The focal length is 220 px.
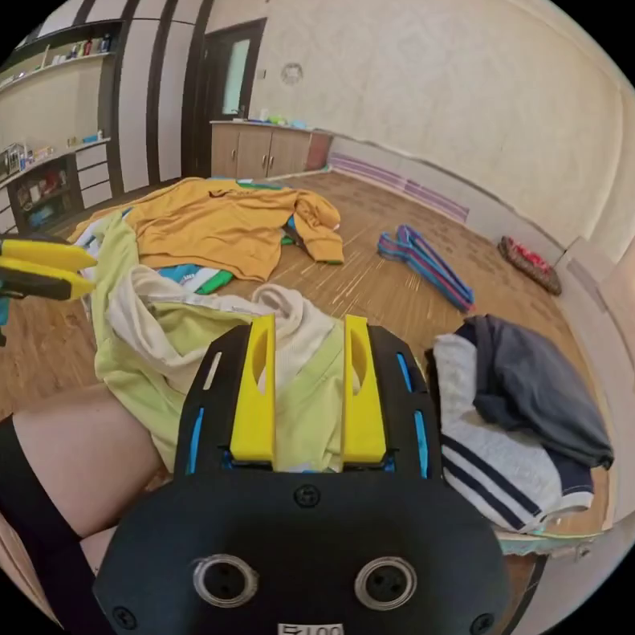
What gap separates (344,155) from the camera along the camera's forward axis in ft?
6.417

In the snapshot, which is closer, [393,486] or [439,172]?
[393,486]

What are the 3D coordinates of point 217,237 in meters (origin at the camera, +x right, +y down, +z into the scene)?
(-0.258, -0.208, 0.525)

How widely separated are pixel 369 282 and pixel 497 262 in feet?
4.656

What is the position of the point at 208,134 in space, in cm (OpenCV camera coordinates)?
(-143.7, -248.0, 221.8)

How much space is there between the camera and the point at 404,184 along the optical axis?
6.093 ft

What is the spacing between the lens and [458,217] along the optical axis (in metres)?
1.783

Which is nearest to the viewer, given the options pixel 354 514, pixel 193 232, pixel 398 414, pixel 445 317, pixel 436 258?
pixel 354 514

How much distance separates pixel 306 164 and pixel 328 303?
1.850m

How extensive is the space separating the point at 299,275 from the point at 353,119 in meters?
2.191

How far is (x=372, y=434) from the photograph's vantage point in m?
0.064

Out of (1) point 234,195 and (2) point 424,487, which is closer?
(2) point 424,487

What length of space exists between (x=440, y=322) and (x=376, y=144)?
2061mm

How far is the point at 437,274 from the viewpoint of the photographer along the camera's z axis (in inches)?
28.41

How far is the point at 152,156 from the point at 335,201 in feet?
9.581

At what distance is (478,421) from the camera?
0.244m

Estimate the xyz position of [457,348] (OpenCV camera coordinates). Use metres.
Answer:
(0.272, 0.060, 0.389)

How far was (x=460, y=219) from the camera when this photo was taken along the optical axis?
5.866 ft

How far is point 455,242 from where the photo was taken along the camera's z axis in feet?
4.217

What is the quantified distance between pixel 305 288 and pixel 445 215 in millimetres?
2009

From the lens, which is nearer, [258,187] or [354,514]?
[354,514]

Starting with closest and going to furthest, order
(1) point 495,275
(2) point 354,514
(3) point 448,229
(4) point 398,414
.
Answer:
(2) point 354,514
(4) point 398,414
(1) point 495,275
(3) point 448,229

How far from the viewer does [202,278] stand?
1.492 feet
